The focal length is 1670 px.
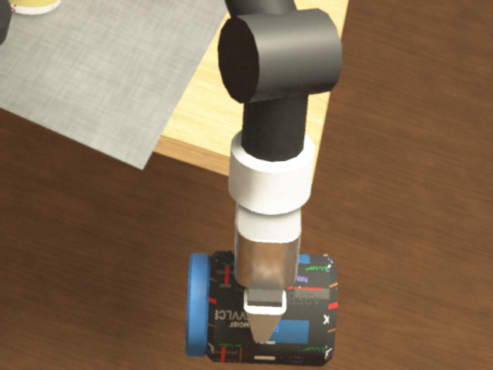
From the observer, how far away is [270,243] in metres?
1.103

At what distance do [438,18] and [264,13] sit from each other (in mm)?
1947

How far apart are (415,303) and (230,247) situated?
289mm

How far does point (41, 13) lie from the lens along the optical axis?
1705 mm

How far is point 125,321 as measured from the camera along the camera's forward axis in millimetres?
2317

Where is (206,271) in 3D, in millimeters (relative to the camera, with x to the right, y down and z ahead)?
(-29, 61, 1182)

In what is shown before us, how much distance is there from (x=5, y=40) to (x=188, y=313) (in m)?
0.580

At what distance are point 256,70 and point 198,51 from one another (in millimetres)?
703

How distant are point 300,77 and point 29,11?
0.695m

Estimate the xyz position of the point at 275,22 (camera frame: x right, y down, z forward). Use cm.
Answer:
(1.8, -10.2, 105.5)

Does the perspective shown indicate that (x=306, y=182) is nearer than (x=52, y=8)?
Yes

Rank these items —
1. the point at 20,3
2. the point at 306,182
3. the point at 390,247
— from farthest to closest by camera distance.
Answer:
the point at 390,247 → the point at 20,3 → the point at 306,182

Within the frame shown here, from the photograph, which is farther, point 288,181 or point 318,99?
point 318,99

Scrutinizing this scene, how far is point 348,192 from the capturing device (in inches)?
102.90

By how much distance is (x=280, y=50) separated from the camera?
104.6cm

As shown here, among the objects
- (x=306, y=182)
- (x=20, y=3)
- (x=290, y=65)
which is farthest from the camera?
(x=20, y=3)

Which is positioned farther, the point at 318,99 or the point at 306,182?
the point at 318,99

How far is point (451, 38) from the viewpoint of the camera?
2.950 metres

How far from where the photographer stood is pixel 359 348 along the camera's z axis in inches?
94.63

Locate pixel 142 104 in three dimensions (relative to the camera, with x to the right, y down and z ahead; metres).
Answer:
(-0.103, -0.080, 1.664)

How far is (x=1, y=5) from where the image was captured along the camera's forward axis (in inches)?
65.01

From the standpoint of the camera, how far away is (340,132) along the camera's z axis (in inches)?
106.34

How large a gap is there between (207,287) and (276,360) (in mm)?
73
